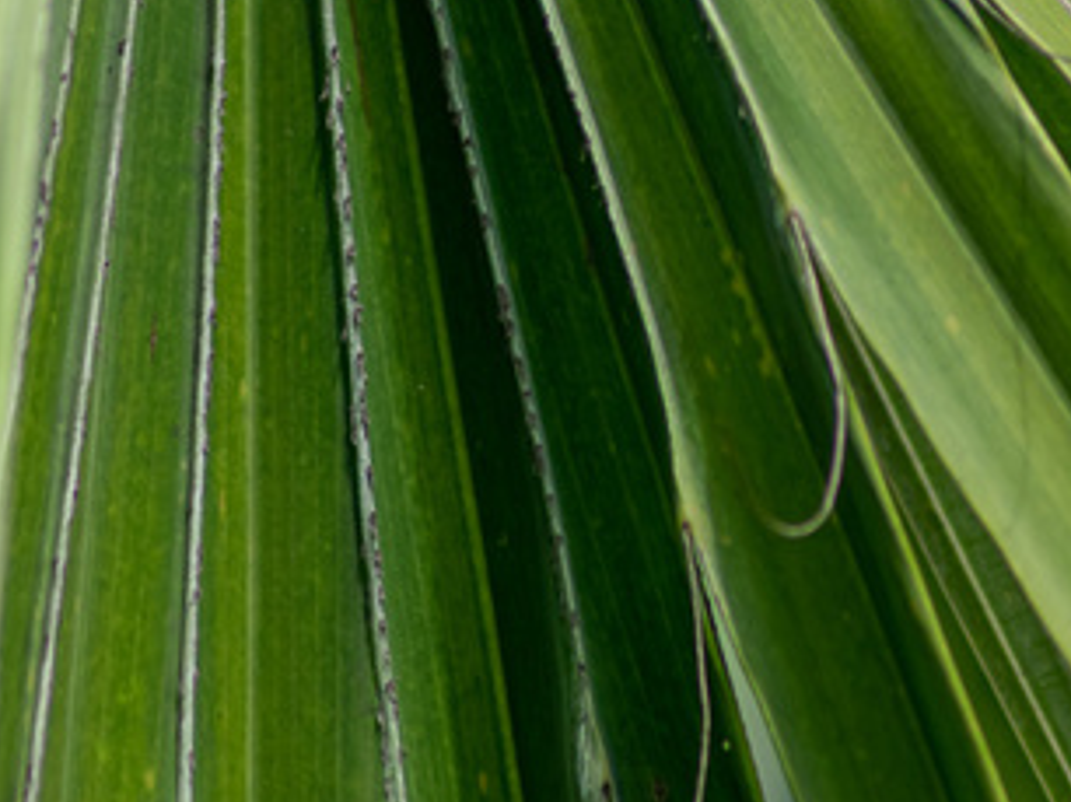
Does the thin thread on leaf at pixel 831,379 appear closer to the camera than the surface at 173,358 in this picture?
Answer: Yes.
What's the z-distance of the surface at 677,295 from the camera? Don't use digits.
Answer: Twelve inches.
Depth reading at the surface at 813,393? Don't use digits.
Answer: Eleven inches.
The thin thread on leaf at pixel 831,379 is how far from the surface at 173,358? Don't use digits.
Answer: Five inches.
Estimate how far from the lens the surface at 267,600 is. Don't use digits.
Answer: Thirteen inches.
